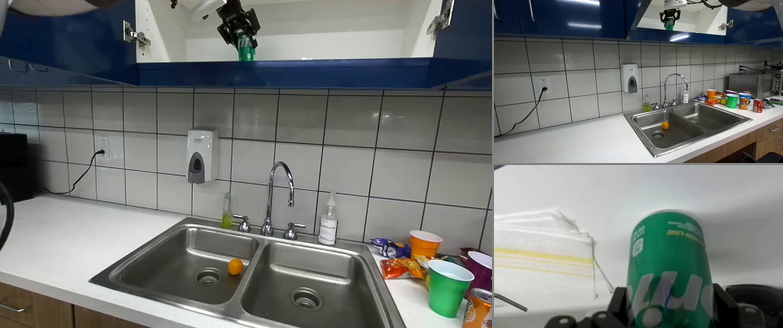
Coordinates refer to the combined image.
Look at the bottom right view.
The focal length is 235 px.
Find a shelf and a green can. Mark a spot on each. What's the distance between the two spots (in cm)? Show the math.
Shelf: at (595, 187), depth ≈ 15.9 cm
Green can: at (668, 252), depth ≈ 14.8 cm
Difference in the image plane ≈ 6.5 cm
Depth difference = 15.9 - 14.8 = 1.1 cm
Straight-line distance = √(difference in the image plane² + depth difference²) = √(6.5² + 1.1²) = 6.6 cm
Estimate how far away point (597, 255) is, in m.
0.232
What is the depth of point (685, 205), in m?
0.166
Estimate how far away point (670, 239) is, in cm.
15.4
